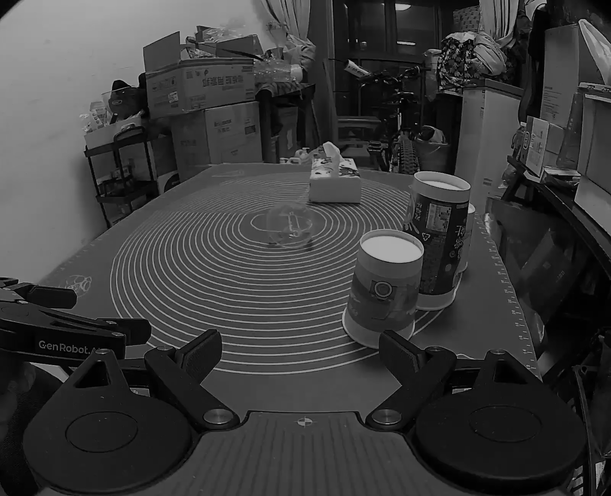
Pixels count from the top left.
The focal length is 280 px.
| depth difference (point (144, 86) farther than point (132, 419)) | 95.1 cm |
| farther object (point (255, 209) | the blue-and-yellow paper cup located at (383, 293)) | Point (255, 209) |
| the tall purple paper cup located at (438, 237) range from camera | 24.0 cm |
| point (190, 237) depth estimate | 42.8 cm |
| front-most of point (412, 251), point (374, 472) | Point (374, 472) |
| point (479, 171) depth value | 128.5 cm |
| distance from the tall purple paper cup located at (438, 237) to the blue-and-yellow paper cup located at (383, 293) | 8.2 cm |
